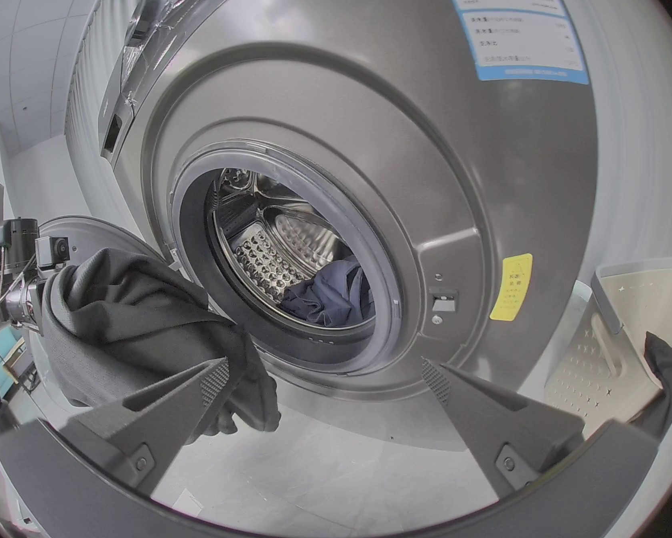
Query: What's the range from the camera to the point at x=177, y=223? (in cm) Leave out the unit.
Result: 23.0
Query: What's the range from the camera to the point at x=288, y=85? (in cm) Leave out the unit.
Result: 10.1
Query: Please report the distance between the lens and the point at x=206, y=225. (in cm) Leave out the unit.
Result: 29.7
